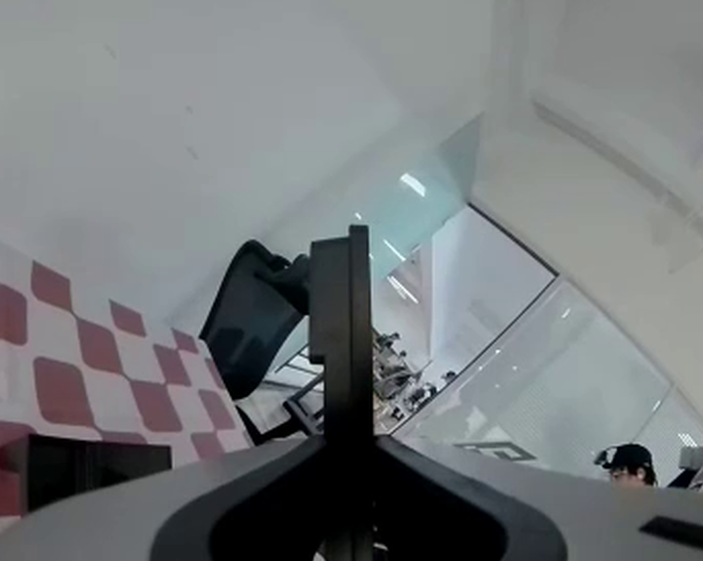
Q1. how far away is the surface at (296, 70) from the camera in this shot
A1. roughly 90 cm

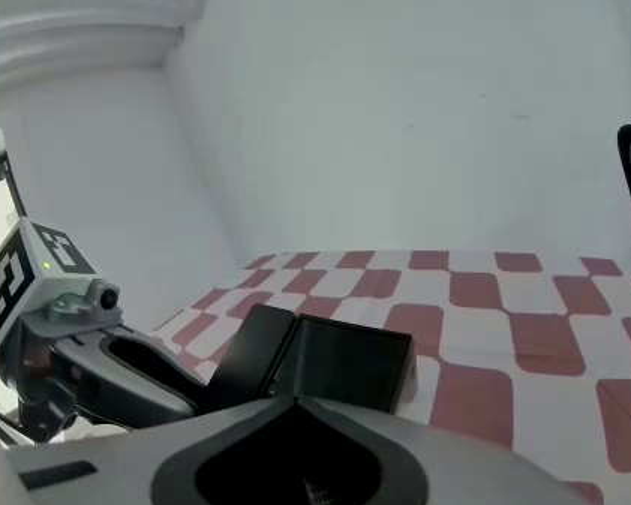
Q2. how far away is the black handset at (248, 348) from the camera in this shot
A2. roughly 14 cm

